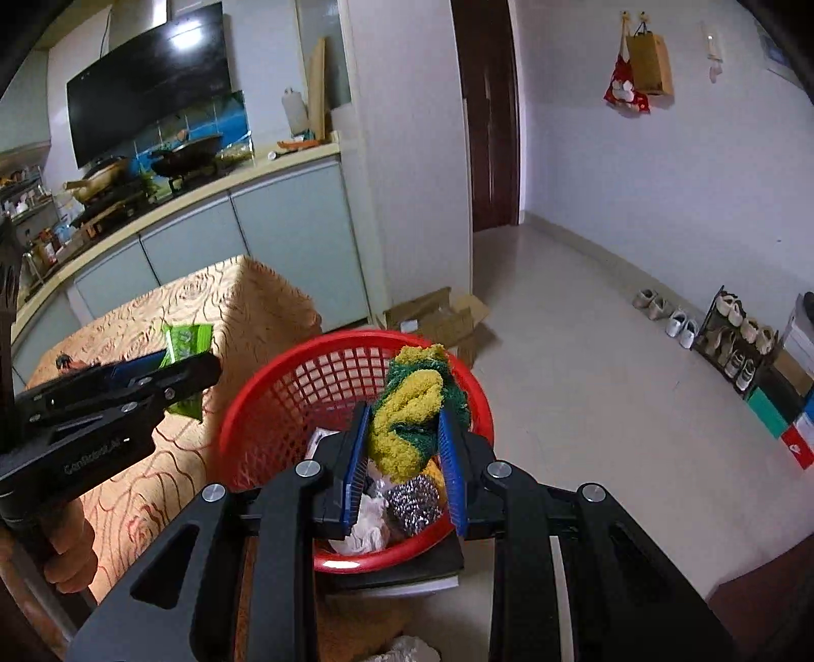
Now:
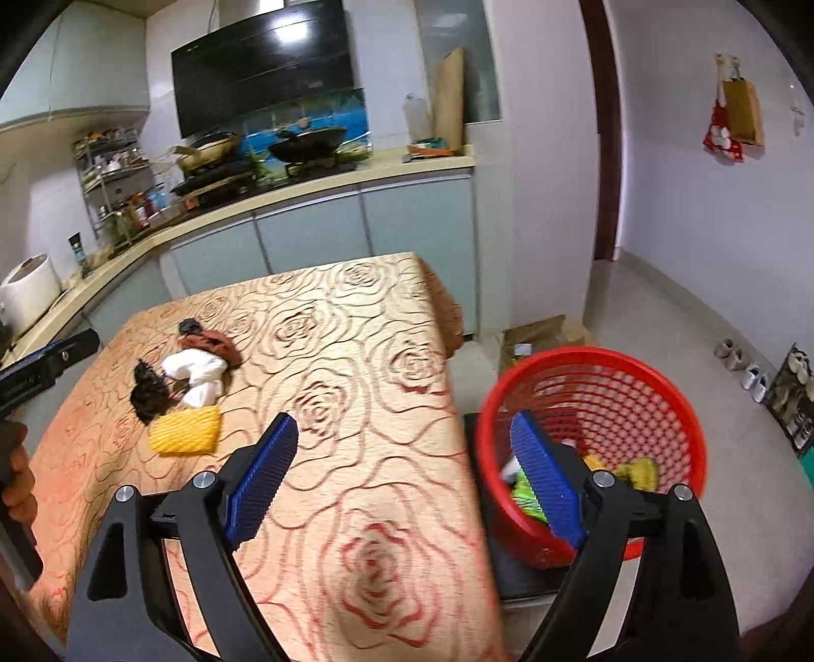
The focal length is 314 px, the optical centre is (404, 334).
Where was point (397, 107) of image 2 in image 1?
[277, 102]
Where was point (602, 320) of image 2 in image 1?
[504, 285]
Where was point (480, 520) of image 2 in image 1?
hidden
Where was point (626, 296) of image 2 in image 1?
[531, 258]
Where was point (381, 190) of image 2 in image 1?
[251, 192]
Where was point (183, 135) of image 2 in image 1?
[79, 165]
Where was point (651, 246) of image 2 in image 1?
[557, 206]
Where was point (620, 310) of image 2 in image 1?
[525, 273]
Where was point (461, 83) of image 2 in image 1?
[324, 72]
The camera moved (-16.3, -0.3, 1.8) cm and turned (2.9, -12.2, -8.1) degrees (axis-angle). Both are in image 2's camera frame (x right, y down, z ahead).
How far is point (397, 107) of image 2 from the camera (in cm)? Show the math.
In image 1: (277, 102)
Lens distortion: too large to triangulate
Depth by eye ≈ 120.5 cm
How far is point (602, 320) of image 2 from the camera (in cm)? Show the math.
In image 1: (504, 285)
Lens distortion: too large to triangulate
Depth by eye ≈ 136.2 cm
